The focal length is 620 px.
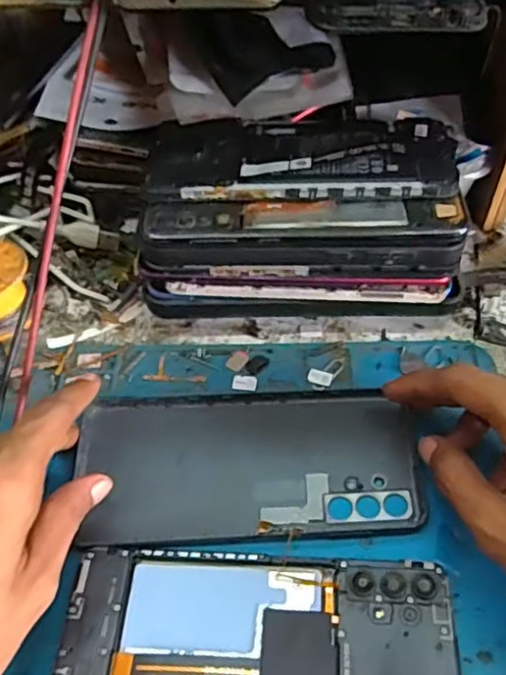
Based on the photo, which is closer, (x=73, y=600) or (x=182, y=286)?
(x=73, y=600)

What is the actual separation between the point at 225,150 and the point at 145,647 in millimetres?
240

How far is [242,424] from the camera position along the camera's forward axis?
1.025 feet

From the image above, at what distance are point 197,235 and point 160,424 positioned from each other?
0.095 meters

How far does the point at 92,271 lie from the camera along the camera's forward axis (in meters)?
0.383

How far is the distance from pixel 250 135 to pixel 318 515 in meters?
0.203

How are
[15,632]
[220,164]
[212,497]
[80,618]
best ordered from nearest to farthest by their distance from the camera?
[15,632] → [80,618] → [212,497] → [220,164]

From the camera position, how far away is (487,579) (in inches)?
10.20

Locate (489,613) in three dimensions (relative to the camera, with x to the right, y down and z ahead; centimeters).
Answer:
(10.1, 11.8, 25.0)

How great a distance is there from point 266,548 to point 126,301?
0.172 m

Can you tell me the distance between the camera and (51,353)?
1.131ft

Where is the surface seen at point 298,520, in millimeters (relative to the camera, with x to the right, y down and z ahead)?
(21, 85, 280)

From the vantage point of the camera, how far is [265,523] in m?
0.278

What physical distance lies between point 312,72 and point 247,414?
0.208 metres

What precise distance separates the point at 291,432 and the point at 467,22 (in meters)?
0.194

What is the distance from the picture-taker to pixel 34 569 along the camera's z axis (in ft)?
0.746

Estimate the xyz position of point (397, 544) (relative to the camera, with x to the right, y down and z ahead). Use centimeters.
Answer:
(6.6, 9.4, 27.2)

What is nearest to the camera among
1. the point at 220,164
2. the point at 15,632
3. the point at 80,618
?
the point at 15,632

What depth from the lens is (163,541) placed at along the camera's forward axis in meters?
0.273

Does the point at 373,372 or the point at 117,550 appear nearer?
the point at 117,550

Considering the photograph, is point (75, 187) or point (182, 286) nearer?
point (182, 286)

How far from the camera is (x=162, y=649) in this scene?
0.792 feet

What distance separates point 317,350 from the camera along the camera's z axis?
34.3 cm
